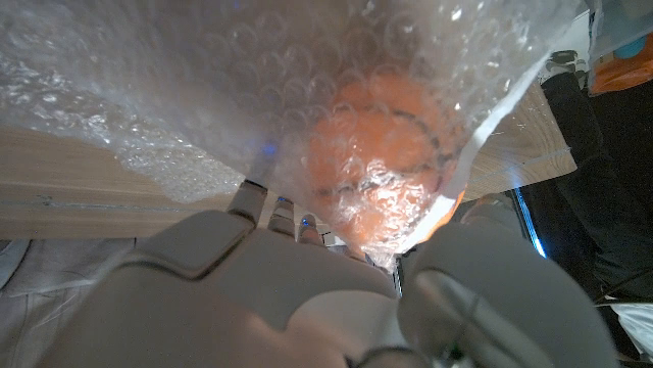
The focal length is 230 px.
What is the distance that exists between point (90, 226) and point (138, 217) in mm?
98

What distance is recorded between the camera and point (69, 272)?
0.48 meters

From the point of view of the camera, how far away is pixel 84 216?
36.9 cm

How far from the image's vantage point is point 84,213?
0.36 m

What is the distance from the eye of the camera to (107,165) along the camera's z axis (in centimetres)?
23.5

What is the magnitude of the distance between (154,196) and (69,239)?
36.7cm

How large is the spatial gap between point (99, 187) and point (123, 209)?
0.10 meters

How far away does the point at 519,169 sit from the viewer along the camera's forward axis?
447 millimetres

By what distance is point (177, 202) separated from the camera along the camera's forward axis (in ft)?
1.20

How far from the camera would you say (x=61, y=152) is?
0.20 metres

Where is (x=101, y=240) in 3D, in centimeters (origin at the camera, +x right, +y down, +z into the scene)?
(-53.2, 10.4, 52.7)

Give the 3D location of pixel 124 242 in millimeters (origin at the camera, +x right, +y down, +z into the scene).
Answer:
(-498, 113, 549)

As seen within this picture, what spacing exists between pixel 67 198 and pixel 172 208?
0.388 feet

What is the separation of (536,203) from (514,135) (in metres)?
1.42

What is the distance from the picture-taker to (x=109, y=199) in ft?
1.04

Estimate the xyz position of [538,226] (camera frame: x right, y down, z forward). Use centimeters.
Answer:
(121.5, 18.6, 132.8)

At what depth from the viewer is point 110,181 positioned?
0.876 ft
